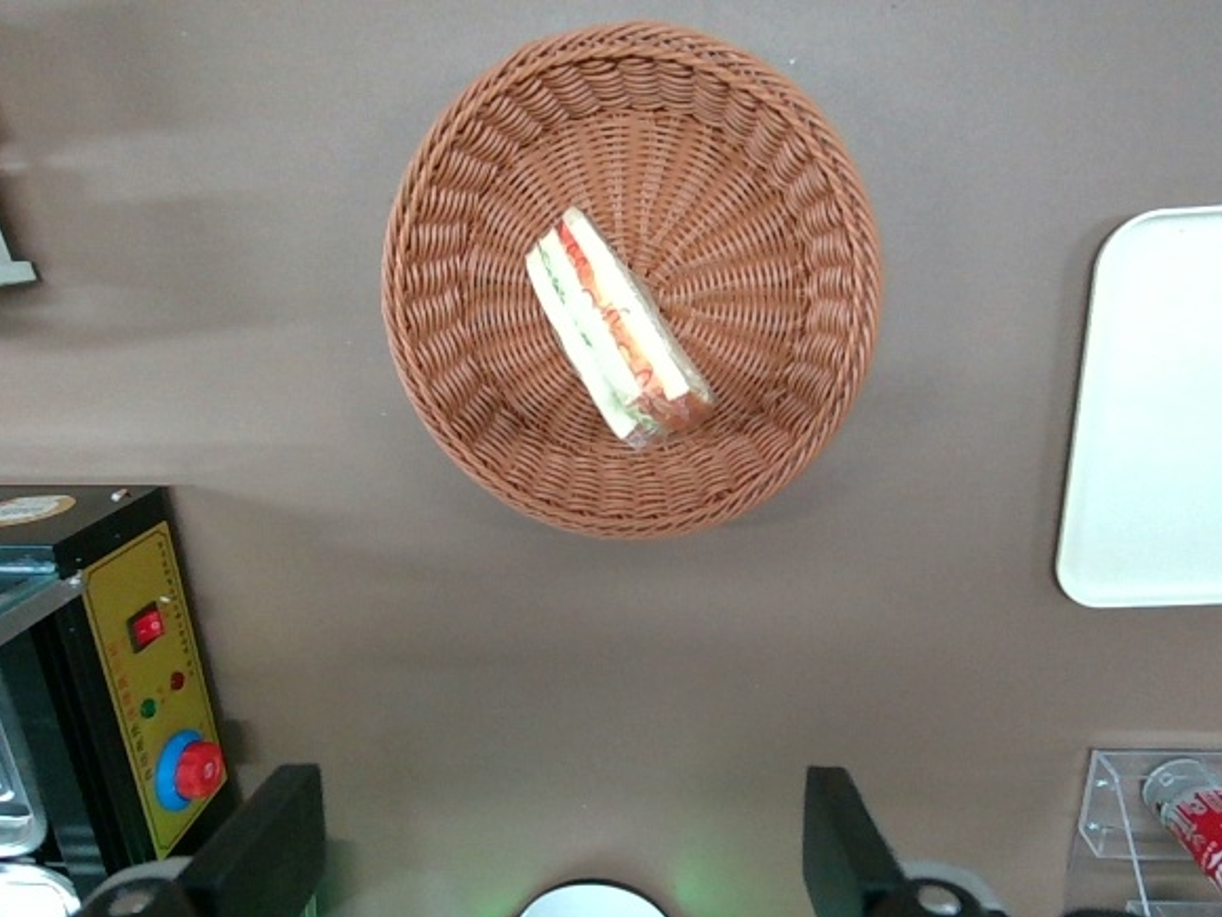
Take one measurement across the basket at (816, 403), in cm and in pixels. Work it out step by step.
Physical span ≈ 29.3 cm
Edges: (382, 280), (881, 280)
Span in pixels = 881 - 382 = 499 px
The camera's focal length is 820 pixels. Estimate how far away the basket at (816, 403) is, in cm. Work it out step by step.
Depth = focal length · physical span / span in pixels = 820 · 29.3 / 499 = 48.1 cm
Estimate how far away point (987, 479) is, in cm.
56.2
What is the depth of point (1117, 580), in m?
0.579
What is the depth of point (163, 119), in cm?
51.4
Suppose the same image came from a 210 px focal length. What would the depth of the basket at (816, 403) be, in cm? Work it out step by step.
Depth = focal length · physical span / span in pixels = 210 · 29.3 / 499 = 12.3 cm
